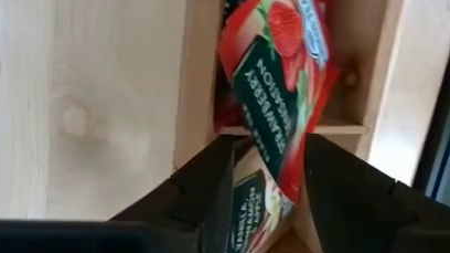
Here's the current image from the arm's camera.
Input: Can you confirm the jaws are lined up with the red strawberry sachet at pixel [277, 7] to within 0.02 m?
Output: No
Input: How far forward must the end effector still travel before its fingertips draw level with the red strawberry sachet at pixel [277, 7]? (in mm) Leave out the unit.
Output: 28
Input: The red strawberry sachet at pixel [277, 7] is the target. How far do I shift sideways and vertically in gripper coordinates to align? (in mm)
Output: 8 to the right, 39 up
